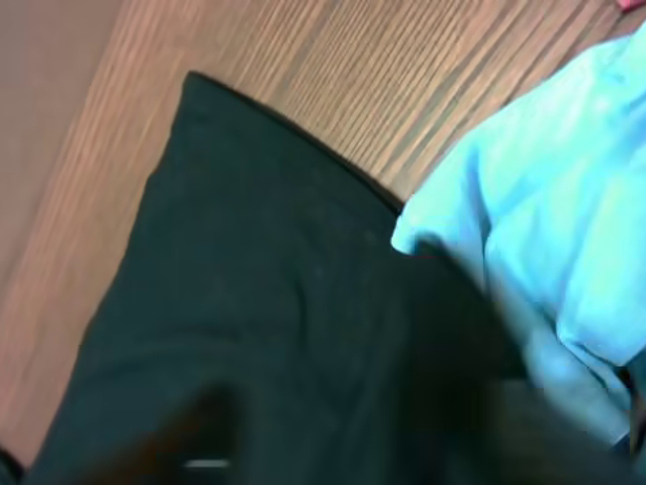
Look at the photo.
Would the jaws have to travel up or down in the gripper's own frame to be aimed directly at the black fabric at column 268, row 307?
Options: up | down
down

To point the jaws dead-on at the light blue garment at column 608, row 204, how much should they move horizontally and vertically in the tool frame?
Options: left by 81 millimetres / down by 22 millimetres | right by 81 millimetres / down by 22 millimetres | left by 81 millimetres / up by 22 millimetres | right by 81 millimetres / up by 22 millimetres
right by 81 millimetres / up by 22 millimetres

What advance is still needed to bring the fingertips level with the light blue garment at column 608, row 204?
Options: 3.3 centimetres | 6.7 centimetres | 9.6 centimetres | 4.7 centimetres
6.7 centimetres

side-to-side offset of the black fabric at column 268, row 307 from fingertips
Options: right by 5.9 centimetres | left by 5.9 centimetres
left by 5.9 centimetres

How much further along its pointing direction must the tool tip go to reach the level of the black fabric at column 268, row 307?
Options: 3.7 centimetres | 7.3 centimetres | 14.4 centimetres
14.4 centimetres

